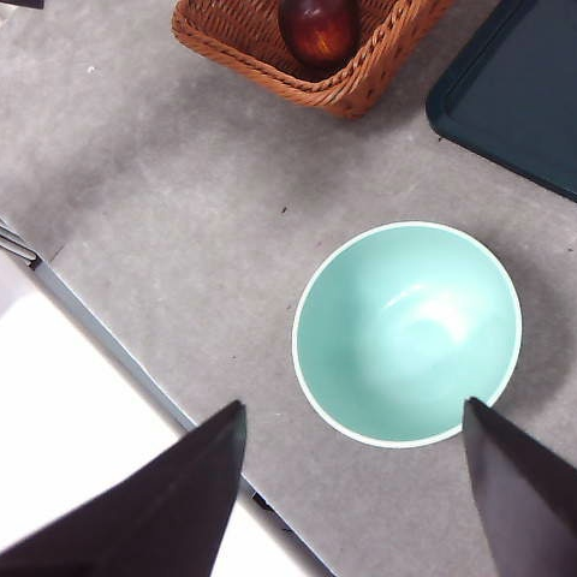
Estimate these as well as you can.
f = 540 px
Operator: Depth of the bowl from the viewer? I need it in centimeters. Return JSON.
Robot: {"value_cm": 33.5}
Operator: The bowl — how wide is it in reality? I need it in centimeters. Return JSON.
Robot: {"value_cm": 11.7}
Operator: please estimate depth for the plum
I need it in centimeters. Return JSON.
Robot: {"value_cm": 37.8}
